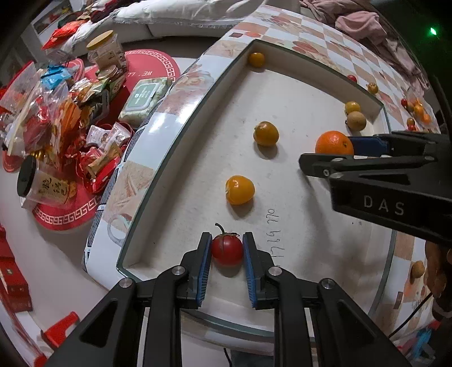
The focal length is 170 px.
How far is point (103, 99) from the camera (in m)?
0.308
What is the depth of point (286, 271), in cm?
7.5
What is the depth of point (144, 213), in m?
0.108
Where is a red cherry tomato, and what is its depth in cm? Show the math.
Position in the image: (227, 250)
Edges: (225, 267), (229, 232)
Size in pixels = √((229 - 225)² + (267 - 232)²) = 35 px
Physical size ≈ 2.4 cm
Depth = focal length · physical size / size in pixels = 170 · 2.4 / 35 = 11.7 cm
